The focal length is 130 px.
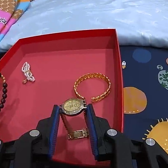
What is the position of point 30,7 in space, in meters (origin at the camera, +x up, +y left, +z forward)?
(0.431, 0.295, 0.583)

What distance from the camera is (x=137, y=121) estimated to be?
157 mm

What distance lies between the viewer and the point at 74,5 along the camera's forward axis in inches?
17.52

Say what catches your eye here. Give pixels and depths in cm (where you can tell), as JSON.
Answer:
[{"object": "pearl bracelet", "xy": [28, 73]}, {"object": "red tray", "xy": [68, 33], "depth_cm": 25.9}, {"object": "gold bangle", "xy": [92, 87]}, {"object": "gold watch", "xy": [71, 104], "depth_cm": 12.1}]

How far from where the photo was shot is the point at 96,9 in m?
0.377

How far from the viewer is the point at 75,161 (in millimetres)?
135

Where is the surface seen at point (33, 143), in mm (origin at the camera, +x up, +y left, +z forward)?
(-38, 30, 69)

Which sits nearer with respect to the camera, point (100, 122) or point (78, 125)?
point (100, 122)

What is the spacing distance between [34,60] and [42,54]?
0.082ft

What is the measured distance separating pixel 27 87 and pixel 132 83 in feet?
0.627

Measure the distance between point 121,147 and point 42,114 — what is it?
14.7 centimetres

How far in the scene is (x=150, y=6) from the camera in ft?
1.240

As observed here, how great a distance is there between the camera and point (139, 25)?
267mm

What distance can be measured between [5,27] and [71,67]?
0.341m

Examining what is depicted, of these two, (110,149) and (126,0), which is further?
(126,0)

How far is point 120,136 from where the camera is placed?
0.077m

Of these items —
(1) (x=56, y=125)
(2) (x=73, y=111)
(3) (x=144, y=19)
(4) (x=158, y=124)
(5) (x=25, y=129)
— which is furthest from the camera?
(3) (x=144, y=19)

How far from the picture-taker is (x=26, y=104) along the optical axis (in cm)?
20.3
